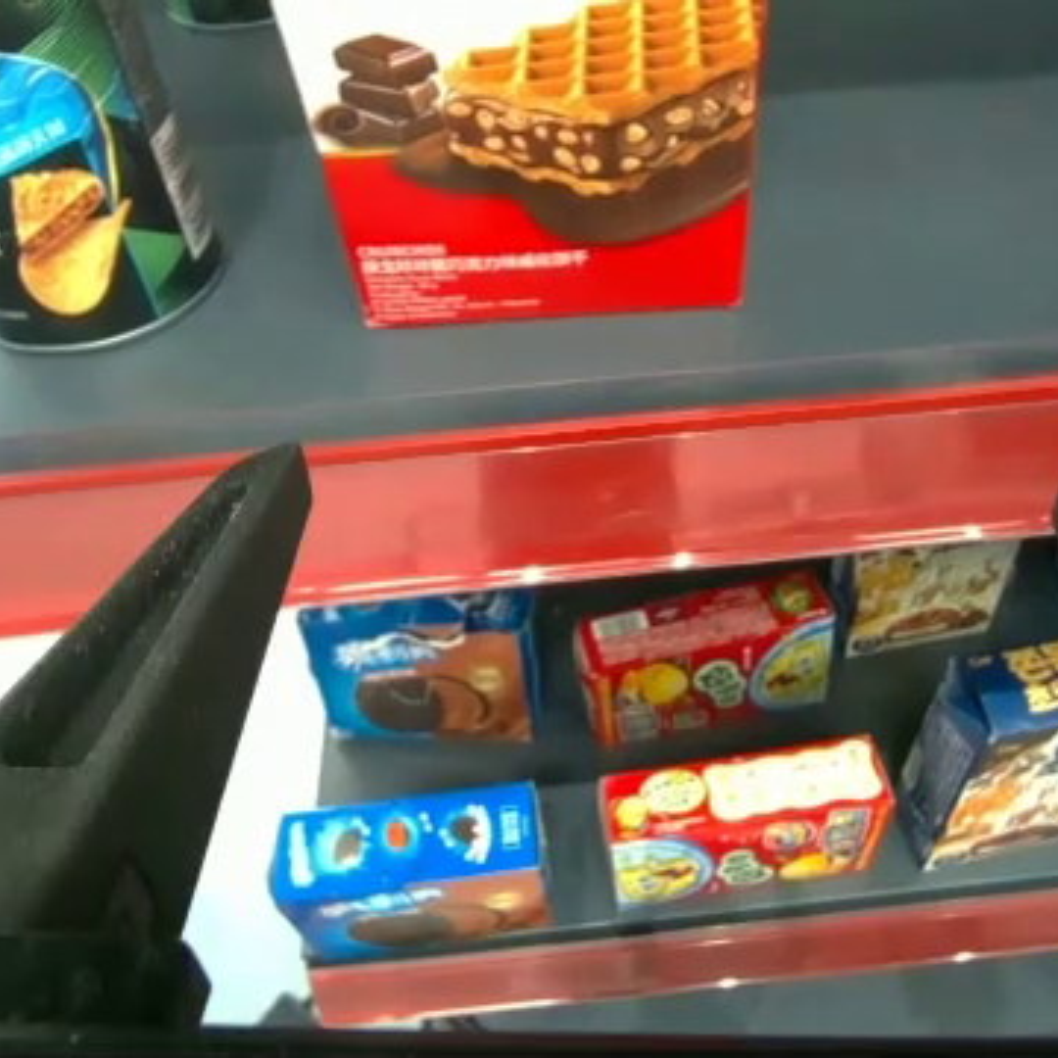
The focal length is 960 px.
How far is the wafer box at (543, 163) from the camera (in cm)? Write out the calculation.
Real size ≈ 9.4 cm
Opposite edges: (324, 163), (753, 163)
Size in the image = 753 − 324 = 429 px
Depth = focal length × real size ÷ size in the image = 960 × 9.4 ÷ 429 = 21.0 cm
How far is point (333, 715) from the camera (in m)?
0.59
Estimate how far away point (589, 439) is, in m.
0.22
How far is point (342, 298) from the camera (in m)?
0.25
